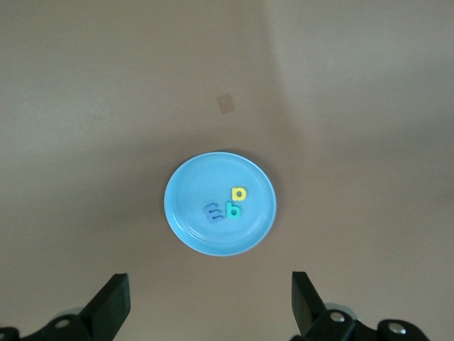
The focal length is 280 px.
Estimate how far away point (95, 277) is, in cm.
56.4
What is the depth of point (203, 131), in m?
0.476
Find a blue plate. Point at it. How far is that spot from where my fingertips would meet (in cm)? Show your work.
Where the fingertips would meet: pixel (211, 277), depth ≈ 16.4 cm
Blue plate: pixel (220, 198), depth ≈ 50.5 cm
Ahead = object depth - fingertip depth = 50.5 - 16.4 = 34.1 cm
Right of the fingertips ≈ -0.6 cm
Down from the fingertips ≈ -1.7 cm
Total distance = √(ahead² + right² + down²) = √(34.1² + (-0.6)² + (-1.7)²) = 34.1 cm
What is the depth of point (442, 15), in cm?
41.6
